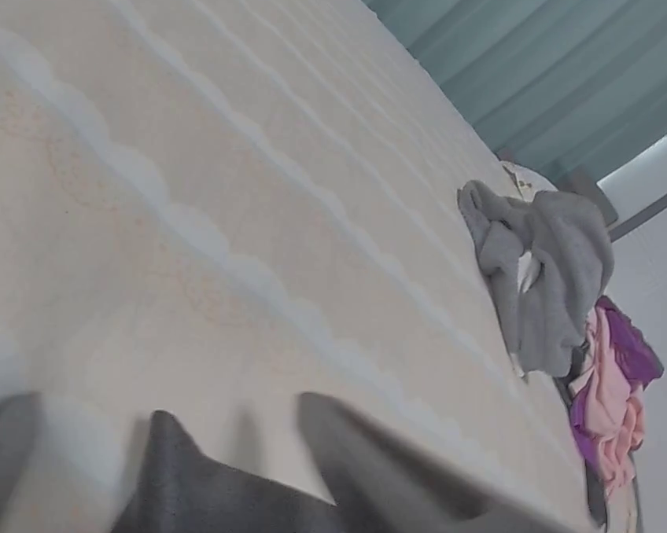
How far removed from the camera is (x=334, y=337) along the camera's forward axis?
16.6 cm

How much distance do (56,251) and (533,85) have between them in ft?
5.478

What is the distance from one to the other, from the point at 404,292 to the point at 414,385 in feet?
0.179

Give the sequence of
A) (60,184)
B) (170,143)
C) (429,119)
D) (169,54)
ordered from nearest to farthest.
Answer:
(60,184), (170,143), (169,54), (429,119)

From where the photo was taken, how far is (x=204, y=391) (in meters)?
0.107

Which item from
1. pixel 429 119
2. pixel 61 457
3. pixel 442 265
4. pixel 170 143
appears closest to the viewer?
pixel 61 457

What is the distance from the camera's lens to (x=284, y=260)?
0.160m

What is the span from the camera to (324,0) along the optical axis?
0.542 m

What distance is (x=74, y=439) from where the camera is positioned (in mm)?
73

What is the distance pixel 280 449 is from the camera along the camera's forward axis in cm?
12.1

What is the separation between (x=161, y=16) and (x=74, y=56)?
0.079m

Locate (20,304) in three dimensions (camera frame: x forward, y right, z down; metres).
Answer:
(0.072, -0.067, 0.011)

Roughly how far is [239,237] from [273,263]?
17mm

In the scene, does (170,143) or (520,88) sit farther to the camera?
(520,88)

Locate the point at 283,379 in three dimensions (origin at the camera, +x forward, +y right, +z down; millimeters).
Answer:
(133, -15, 37)

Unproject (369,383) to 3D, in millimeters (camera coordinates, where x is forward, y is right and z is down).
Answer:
(173, 16, 47)

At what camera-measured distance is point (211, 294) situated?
123mm

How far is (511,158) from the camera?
5.315 ft

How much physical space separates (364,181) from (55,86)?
196mm

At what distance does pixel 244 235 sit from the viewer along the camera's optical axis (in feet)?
0.481

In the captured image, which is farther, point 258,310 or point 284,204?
point 284,204

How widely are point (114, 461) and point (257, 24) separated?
0.952ft

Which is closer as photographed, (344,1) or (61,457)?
(61,457)
